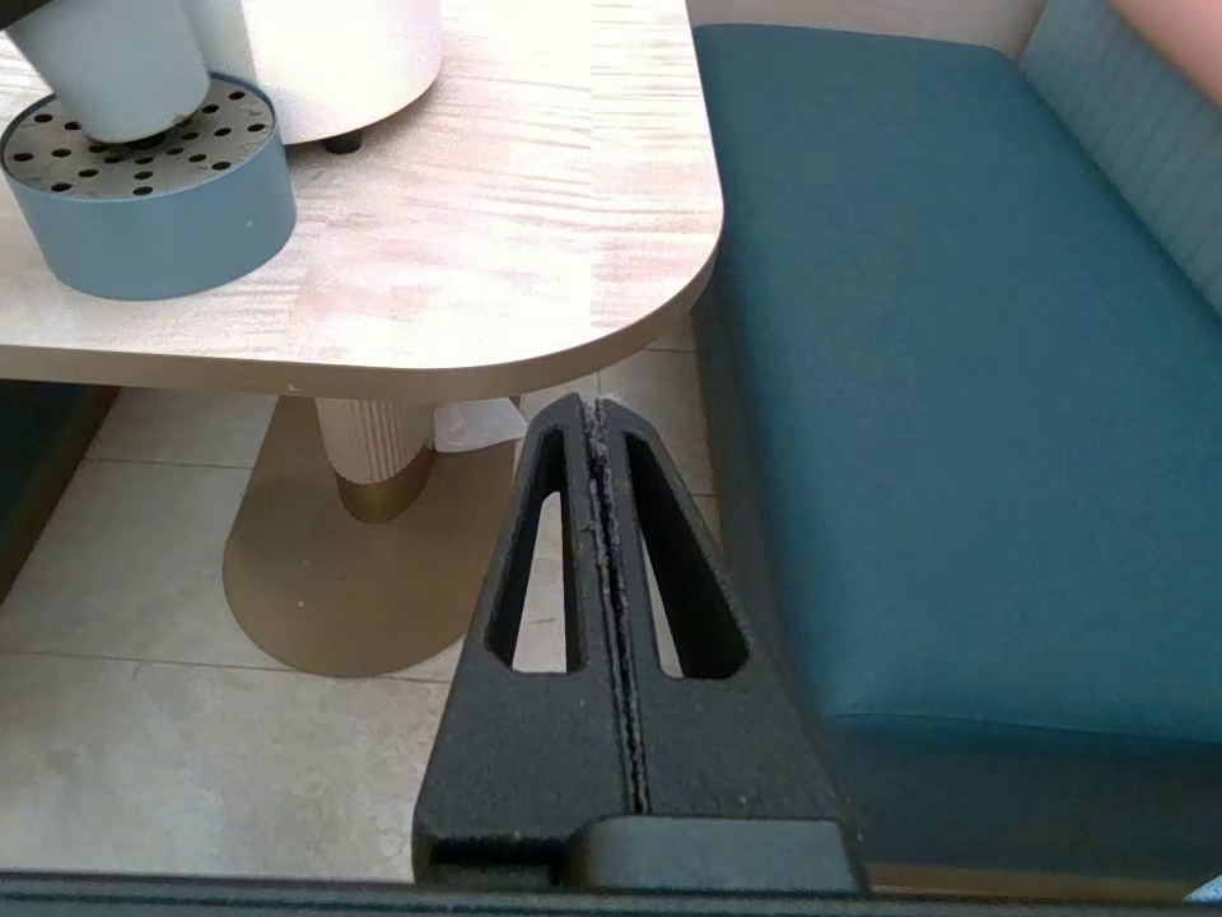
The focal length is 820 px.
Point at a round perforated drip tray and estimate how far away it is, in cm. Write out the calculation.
Location: (87, 170)
Edges: (3, 158), (274, 128)
Apparent span = sqrt((274 - 3)^2 + (158 - 128)^2) = 273 px
Actual span ≈ 11.6 cm
Distance = focal length * actual span / apparent span = 820 * 11.6 / 273 = 34.8 cm
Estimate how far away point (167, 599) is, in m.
1.090
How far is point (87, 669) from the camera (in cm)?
102.3
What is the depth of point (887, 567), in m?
0.632
